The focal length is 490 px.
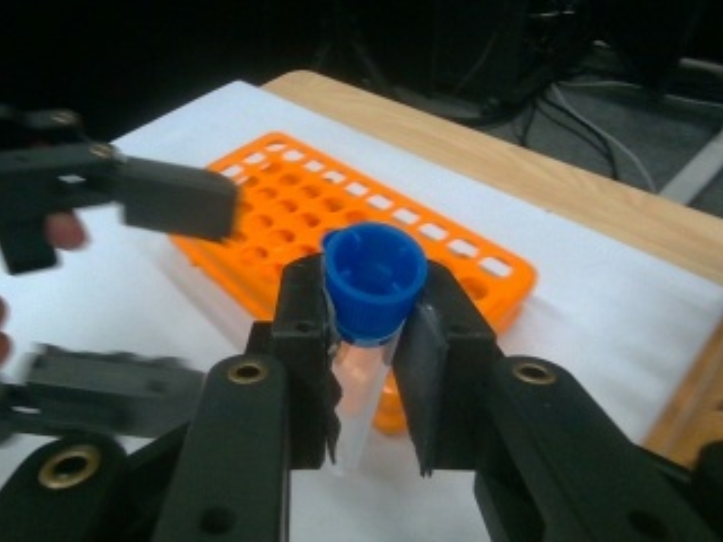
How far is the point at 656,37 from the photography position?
4.898ft

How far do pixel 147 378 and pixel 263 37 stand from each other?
1.518 metres

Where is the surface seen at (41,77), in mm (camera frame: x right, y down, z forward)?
(-584, -354, 838)

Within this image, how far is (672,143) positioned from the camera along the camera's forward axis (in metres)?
1.561

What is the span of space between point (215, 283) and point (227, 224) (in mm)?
195

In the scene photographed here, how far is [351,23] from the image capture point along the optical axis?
1.468 metres

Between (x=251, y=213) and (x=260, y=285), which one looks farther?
(x=251, y=213)

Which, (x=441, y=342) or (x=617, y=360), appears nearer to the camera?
(x=441, y=342)

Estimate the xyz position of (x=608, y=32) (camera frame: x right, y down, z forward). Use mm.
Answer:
(876, -851, 1832)

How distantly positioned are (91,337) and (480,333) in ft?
1.048

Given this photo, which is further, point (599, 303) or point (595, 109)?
point (595, 109)

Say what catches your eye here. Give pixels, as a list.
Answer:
- clear blue-capped tube [369, 303]

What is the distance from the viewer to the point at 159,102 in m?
1.134

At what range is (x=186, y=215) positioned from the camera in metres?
0.163

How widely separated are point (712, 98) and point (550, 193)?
1.658 meters

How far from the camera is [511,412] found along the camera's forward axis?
0.065m

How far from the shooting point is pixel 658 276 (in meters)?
0.345

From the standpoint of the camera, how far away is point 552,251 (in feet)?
1.192
